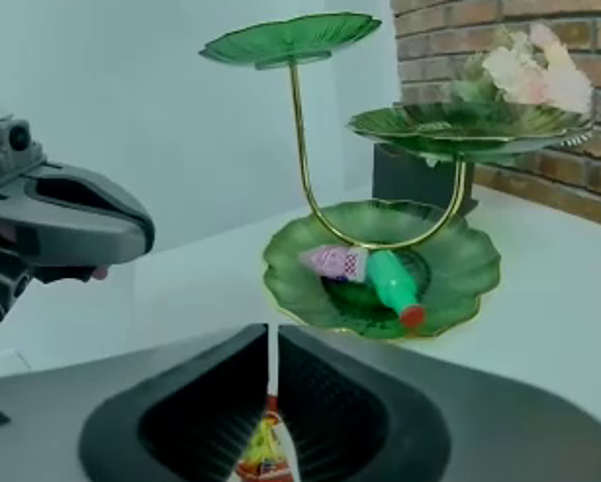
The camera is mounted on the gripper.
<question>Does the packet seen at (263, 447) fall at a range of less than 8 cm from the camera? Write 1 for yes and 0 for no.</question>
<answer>0</answer>
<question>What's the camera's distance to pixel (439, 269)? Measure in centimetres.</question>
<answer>31.5</answer>
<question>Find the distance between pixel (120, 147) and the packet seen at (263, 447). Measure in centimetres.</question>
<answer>66.8</answer>
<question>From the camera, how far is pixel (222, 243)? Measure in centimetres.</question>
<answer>46.5</answer>
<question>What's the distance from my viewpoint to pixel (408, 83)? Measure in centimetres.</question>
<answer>66.9</answer>
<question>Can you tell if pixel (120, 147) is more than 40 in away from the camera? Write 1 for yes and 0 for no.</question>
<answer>0</answer>
